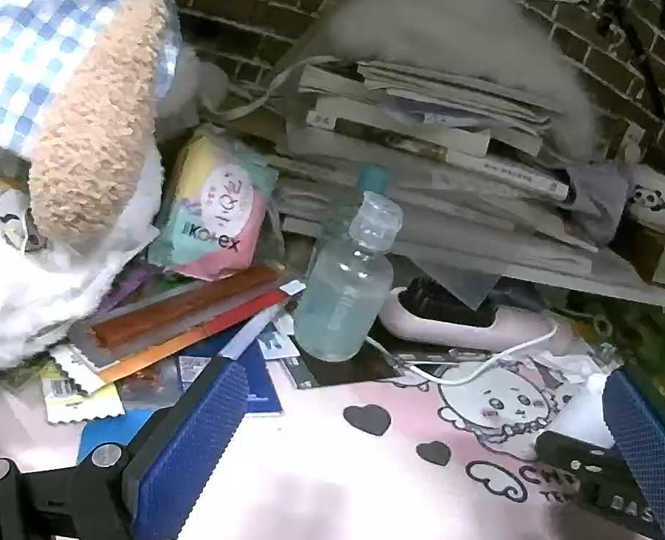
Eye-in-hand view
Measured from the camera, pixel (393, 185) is 0.366 metres away.
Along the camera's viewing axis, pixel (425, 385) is 0.293 metres out.
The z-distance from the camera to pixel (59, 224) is 0.140 metres.
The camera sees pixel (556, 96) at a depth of 0.457 metres.
